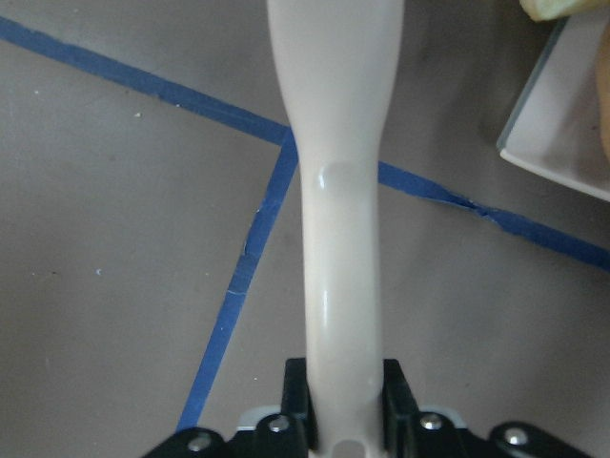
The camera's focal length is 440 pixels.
How far off is the point at x=522, y=203 from whoever took this picture?
Answer:
8.3 inches
How far is the point at x=576, y=248 to the point at x=47, y=281?
Answer:
10.5 inches
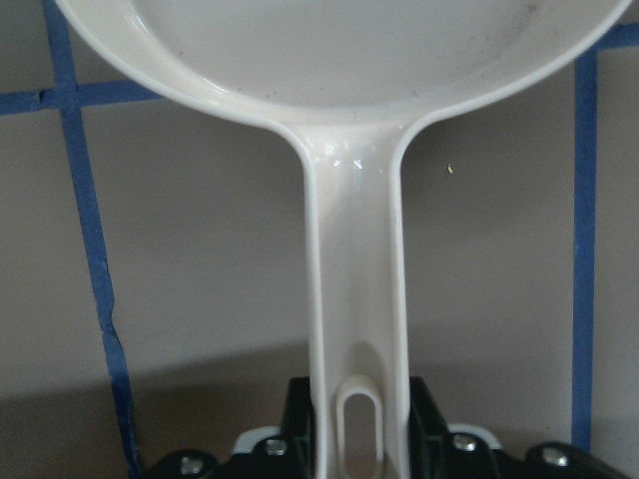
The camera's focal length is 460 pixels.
How far off is the point at x=291, y=404 from whoever took this picture?
Answer:
5.2 inches
How far is the point at x=291, y=404 to the point at x=157, y=17?
Answer:
6.4 inches
